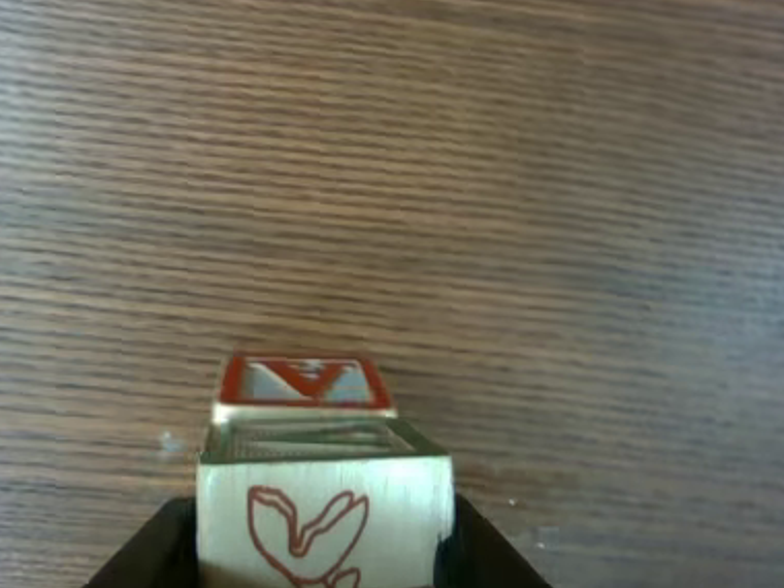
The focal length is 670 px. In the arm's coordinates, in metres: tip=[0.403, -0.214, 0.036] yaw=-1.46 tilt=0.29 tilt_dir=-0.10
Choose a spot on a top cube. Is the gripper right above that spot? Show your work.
Top cube: at (324, 556)
Going straight down, the gripper lands at: (315, 533)
Gap right in the picture ≈ 0.000 m
Gap up in the picture ≈ 0.004 m
Picture right, in the arm's axes = (cos(yaw), sin(yaw)) = (cos(-1.46), sin(-1.46)) = (0.111, -0.994)
Picture up, in the arm's axes = (-sin(yaw), cos(yaw)) = (0.994, 0.111)
Move = gap right × picture right + gap up × picture up = 0.000 × (0.111, -0.994) + 0.004 × (0.994, 0.111) = (0.004, 0.000) m
Goal = tip + move = (0.403, -0.214) + (0.004, 0.000) = (0.407, -0.214) m
Length of the move = √(0.004² + 0.000²) = 0.004 m
Lined up (within 0.02 m)? 0.004 < 0.02, so yes
